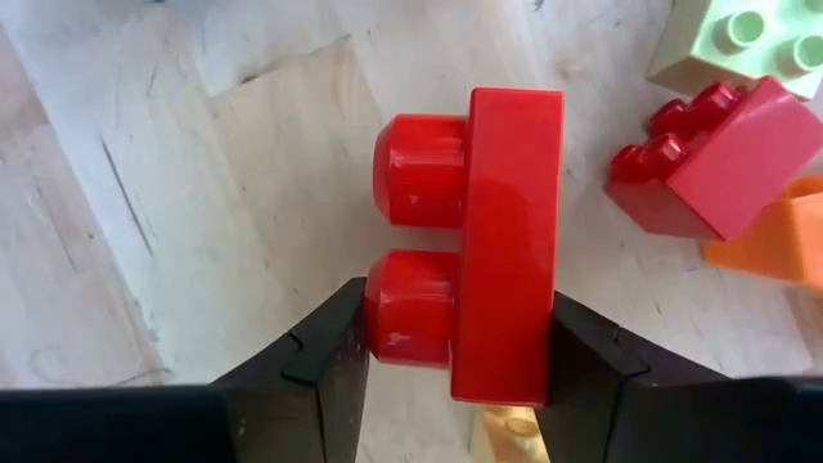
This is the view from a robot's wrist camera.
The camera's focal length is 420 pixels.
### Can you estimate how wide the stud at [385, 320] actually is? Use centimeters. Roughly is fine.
2cm

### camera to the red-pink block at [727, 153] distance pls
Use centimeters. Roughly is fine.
9cm

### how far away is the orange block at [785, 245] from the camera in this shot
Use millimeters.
91mm

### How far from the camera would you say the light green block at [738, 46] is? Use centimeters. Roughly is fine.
9cm

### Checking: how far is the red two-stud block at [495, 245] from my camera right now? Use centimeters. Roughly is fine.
8cm

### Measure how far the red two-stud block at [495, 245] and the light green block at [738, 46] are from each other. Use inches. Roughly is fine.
3in

